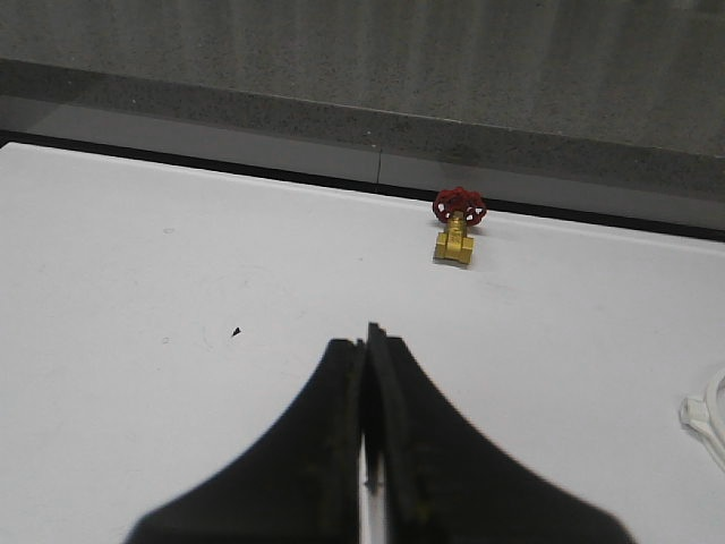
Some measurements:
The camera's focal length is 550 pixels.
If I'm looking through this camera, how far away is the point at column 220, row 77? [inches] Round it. Looks like 23 in.
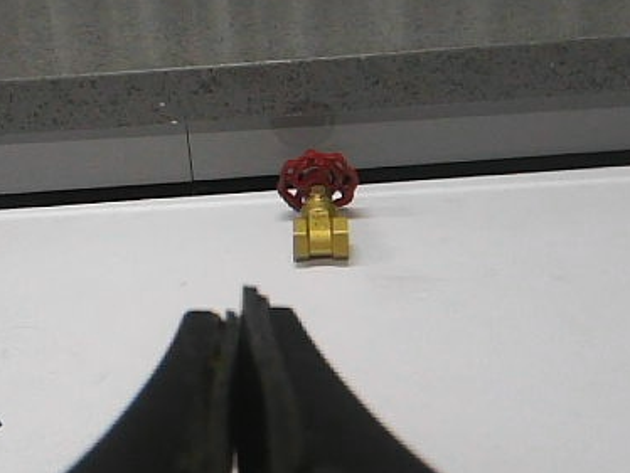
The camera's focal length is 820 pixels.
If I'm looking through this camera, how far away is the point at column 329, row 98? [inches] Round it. Looks like 22 in.
